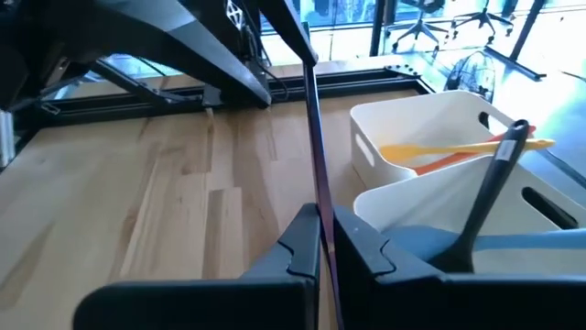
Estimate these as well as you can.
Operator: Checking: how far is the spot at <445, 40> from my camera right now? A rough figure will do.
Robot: 120 inches
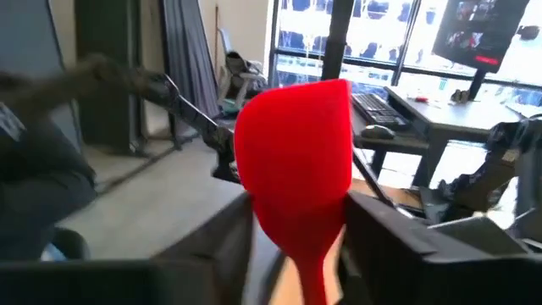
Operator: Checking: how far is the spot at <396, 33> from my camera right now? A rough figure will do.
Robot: 121 inches
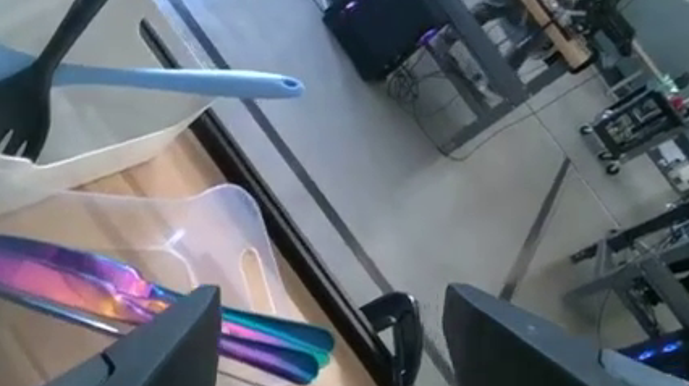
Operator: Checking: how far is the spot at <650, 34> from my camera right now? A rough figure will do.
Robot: 169 inches
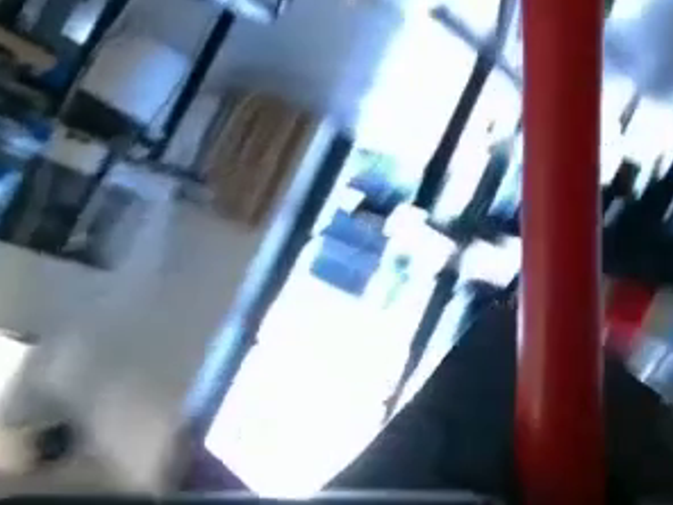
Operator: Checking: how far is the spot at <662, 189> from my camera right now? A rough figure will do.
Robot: 102 inches
